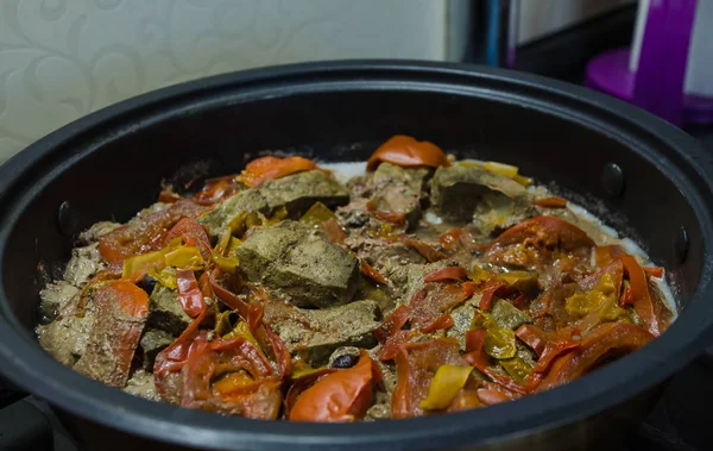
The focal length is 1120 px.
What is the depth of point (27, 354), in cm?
36.8
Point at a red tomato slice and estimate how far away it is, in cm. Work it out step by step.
Position in the image: (595, 351)
Endpoints: (538, 387), (642, 327)
Span in pixels = √((642 − 538)² + (387 − 327)²) = 120 px
Actual span ≈ 4.4 cm
Distance from the camera = focal length × actual span / span in pixels = 1120 × 4.4 / 120 = 41.1 cm
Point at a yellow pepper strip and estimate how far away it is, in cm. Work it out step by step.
Position in the image: (446, 387)
Endpoints: (426, 409), (464, 367)
Span in pixels = √((464 − 426)² + (409 − 367)²) = 57 px
Actual span ≈ 2.0 cm
Distance from the camera = focal length × actual span / span in pixels = 1120 × 2.0 / 57 = 39.3 cm
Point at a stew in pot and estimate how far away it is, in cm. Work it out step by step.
Position in the image: (351, 293)
Endpoints: (46, 302), (660, 279)
Span in pixels = √((660 − 46)² + (302 − 279)²) = 614 px
Actual span ≈ 24.9 cm
Distance from the camera = focal length × actual span / span in pixels = 1120 × 24.9 / 614 = 45.4 cm
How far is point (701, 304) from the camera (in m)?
0.381
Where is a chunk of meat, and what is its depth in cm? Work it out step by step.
Position in the image: (323, 327)
Endpoints: (264, 323), (378, 325)
Span in pixels = √((378 − 264)² + (325 − 323)²) = 114 px
Actual span ≈ 4.5 cm
Distance from the camera = focal length × actual span / span in pixels = 1120 × 4.5 / 114 = 44.2 cm
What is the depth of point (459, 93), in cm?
54.8
